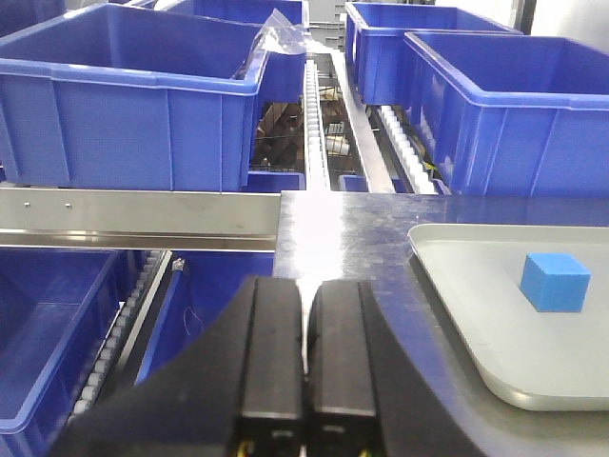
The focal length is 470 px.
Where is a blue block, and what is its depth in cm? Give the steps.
Position in the image: (556, 280)
Edges: (554, 312), (555, 254)
Size in pixels = sqrt((555 - 554)^2 + (312 - 254)^2) = 58 px
Real size: about 4.7 cm
Depth = focal length * real size / size in pixels = 470 * 4.7 / 58 = 38.1 cm
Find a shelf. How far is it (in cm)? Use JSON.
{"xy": [143, 217], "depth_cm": 65.0}
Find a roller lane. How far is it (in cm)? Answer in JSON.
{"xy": [315, 115], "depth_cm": 100.3}
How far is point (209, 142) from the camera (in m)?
0.598
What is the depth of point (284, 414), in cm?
7.4
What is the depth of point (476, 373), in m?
0.322
